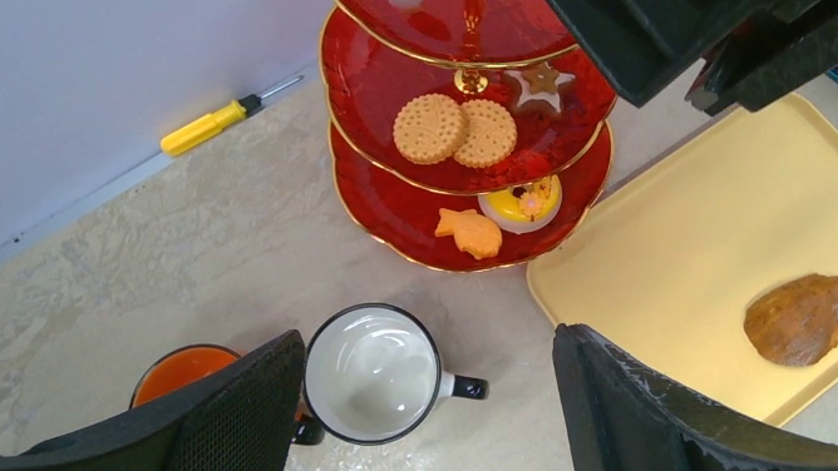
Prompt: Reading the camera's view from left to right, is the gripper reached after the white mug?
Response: yes

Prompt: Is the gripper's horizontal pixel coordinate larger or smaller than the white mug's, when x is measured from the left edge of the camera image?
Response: larger

